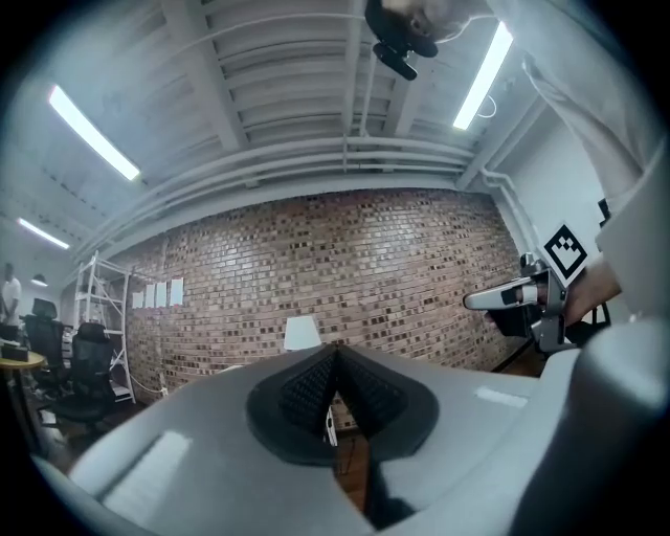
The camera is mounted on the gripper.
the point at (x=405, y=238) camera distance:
1525 millimeters
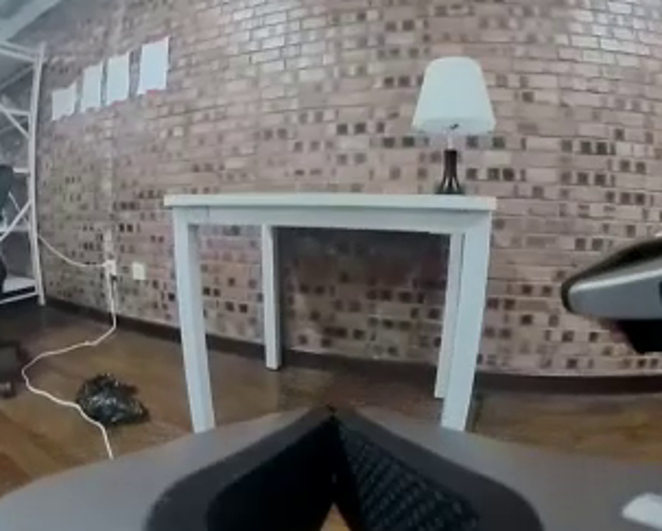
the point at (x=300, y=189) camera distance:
1343 millimeters
